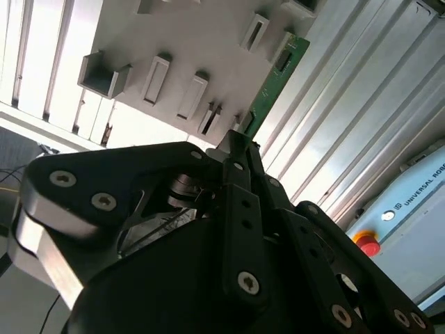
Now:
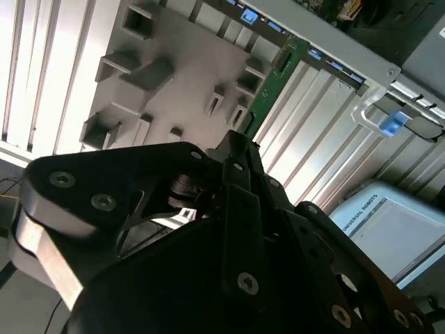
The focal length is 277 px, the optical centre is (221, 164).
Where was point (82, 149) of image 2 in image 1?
[81, 104]
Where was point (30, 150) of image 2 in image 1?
[16, 106]
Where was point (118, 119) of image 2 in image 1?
[128, 59]
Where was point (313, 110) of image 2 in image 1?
[379, 46]
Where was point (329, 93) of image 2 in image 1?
[402, 22]
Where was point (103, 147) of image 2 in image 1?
[110, 93]
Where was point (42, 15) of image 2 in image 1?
out of view
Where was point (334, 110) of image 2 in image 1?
[405, 47]
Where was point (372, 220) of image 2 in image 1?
[441, 193]
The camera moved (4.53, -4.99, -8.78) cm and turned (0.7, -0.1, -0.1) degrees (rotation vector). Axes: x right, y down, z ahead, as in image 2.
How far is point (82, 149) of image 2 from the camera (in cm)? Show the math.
Same point in image 1: (81, 104)
Lens distortion: small
Without the rotation = (81, 104) rotated by (-0.7, 0.1, 0.1) degrees = (82, 107)
Disparity in y = 107 − 149 = -42 px
Pixels from centre = 107 − 164 = -57 px
Depth = (focal length × move down − pixels from centre × move ahead) / disparity = (277 × (-4.99) − (-57) × (-8.78)) / (-42) = (-1382.23 − 500.46) / (-42) = -1882.69 / (-42) = 44.8 cm
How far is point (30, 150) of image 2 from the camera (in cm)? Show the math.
Same point in image 1: (16, 106)
Lens distortion: small
Without the rotation = (16, 106) rotated by (-0.7, 0.1, 0.1) degrees = (17, 109)
Disparity in y = 109 − 150 = -41 px
Pixels from centre = 109 − 164 = -55 px
Depth = (focal length × move down − pixels from centre × move ahead) / disparity = (277 × (-4.99) − (-55) × (-8.78)) / (-41) = (-1382.23 − 482.9) / (-41) = -1865.13 / (-41) = 45.5 cm
